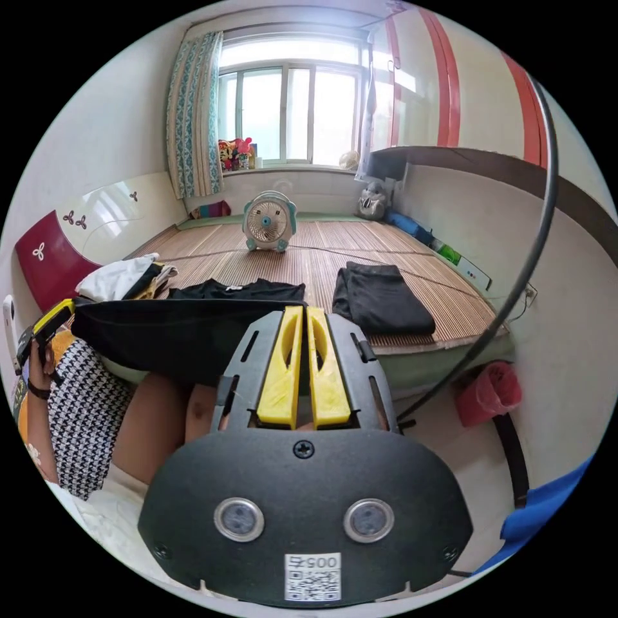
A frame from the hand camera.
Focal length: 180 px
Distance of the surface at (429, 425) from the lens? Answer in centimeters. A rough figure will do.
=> 88 cm
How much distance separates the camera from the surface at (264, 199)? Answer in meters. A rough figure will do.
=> 1.01 m
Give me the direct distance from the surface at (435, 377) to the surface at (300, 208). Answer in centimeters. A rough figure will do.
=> 232 cm
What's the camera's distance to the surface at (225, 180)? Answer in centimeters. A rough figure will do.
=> 176 cm
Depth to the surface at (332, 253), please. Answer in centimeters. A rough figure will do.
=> 114 cm
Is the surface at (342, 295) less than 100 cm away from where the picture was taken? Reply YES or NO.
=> YES
